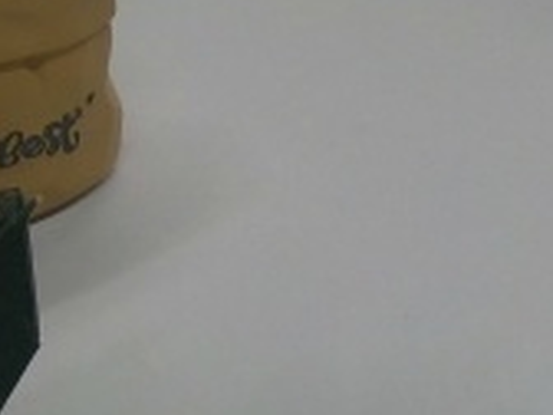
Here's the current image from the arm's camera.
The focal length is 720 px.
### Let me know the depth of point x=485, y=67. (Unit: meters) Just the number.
0.333

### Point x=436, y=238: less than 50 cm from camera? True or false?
true

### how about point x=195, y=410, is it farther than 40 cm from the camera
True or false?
false

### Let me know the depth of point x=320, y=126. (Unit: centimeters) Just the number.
28.1

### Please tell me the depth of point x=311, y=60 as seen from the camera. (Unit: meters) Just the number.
0.319

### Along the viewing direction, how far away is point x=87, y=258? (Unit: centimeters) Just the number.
21.3

